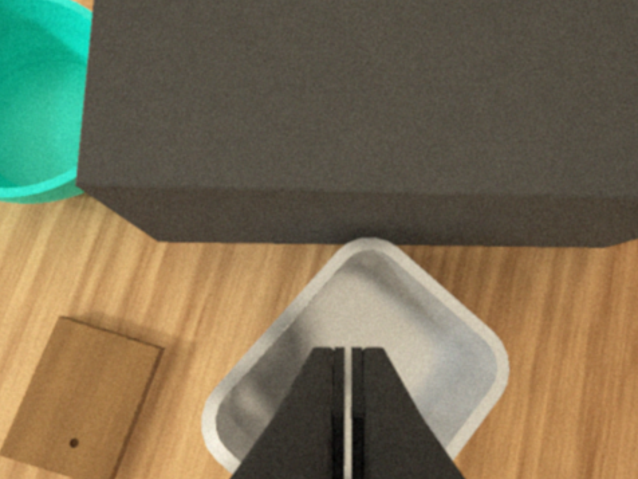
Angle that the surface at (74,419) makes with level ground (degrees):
0
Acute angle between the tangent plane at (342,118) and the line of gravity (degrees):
90
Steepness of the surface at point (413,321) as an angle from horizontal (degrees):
0
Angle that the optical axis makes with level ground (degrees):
79
